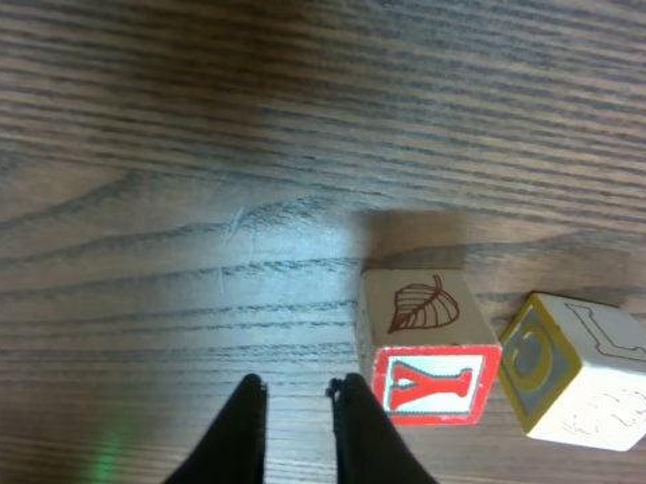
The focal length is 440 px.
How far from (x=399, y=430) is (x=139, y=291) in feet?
0.359

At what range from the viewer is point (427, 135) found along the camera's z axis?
106mm

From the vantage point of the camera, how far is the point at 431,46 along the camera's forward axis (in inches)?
3.75

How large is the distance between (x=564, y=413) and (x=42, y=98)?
0.497 feet

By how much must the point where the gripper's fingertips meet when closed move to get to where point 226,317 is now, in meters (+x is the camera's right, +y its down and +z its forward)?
(-0.023, -0.010, 0.040)

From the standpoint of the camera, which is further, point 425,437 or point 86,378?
point 425,437

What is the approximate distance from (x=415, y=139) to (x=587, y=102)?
0.039 meters

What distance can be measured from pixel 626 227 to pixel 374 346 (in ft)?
0.253

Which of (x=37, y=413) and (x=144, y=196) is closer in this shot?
(x=144, y=196)

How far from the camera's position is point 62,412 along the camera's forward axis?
158 mm

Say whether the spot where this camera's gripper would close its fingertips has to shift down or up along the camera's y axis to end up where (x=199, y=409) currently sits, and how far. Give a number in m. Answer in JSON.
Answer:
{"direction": "down", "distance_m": 0.028}

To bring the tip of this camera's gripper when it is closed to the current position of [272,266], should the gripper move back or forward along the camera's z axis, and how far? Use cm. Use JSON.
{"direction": "forward", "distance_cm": 3.0}

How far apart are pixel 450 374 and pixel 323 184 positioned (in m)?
0.056

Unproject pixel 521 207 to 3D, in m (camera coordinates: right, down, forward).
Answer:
(0.052, -0.009, 0.118)

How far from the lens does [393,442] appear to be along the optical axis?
6.6cm

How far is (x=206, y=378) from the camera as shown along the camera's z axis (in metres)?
0.150

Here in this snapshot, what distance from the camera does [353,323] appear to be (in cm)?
13.8

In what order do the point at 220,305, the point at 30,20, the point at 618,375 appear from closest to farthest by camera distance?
the point at 30,20
the point at 618,375
the point at 220,305

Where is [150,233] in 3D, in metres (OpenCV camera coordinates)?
(-0.048, -0.002, 0.118)

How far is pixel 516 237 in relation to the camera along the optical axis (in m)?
0.123

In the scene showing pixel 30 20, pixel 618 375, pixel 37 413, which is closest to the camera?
pixel 30 20

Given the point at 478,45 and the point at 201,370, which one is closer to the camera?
the point at 478,45

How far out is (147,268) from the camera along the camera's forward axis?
124 millimetres

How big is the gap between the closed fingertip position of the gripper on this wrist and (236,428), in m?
0.028

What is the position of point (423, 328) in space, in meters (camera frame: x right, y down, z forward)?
(0.024, 0.021, 0.107)

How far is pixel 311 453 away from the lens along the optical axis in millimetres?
175

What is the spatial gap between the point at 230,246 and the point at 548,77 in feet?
0.287
